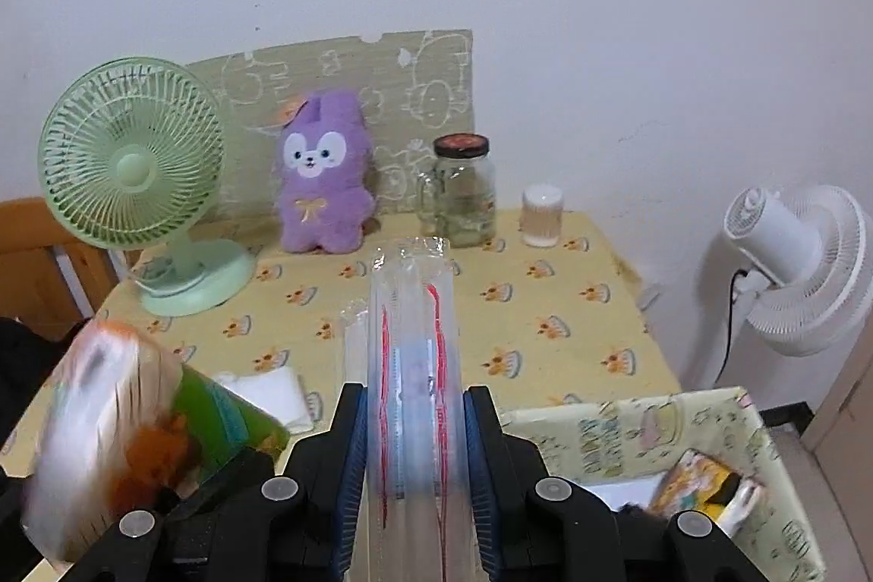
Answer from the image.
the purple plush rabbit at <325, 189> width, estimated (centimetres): 12.4
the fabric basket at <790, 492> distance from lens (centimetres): 18.4
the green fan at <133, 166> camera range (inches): 15.7
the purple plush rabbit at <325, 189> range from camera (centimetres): 60.5
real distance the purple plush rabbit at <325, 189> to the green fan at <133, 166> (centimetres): 26.2
